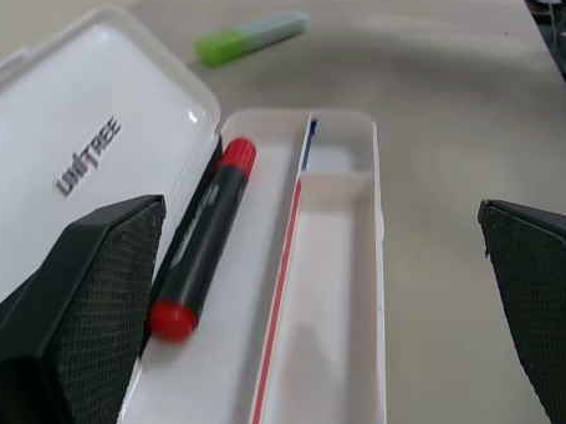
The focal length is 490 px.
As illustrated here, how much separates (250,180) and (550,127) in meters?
0.19

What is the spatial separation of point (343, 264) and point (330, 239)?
1.6 cm

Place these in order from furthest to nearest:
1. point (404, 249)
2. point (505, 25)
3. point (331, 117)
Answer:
point (505, 25) → point (331, 117) → point (404, 249)

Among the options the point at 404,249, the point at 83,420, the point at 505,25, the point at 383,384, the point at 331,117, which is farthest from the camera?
the point at 505,25

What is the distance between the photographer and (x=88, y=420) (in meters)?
0.07

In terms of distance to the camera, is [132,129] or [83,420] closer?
[83,420]

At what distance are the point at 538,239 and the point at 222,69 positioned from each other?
0.32 metres

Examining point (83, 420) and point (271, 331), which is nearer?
point (83, 420)

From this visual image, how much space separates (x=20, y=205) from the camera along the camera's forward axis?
0.17 meters

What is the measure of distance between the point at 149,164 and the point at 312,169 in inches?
3.35

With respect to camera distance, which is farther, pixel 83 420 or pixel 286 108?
pixel 286 108

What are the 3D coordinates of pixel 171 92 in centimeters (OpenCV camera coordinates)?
(-5.9, -6.3, 25.6)

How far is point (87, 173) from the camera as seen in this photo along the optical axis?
0.630ft

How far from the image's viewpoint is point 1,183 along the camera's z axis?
165 millimetres

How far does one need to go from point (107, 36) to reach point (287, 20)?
0.641 feet

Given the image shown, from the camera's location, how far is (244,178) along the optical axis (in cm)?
24.0

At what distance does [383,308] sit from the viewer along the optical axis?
180mm

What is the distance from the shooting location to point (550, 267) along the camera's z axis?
0.08 meters

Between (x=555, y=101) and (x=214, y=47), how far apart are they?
0.785ft

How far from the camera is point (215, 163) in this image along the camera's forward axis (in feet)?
0.83

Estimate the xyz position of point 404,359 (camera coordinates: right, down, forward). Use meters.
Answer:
(0.043, 0.052, 0.173)

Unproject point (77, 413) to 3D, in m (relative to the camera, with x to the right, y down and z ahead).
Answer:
(-0.026, 0.026, 0.064)

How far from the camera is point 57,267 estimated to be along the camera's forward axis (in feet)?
0.22
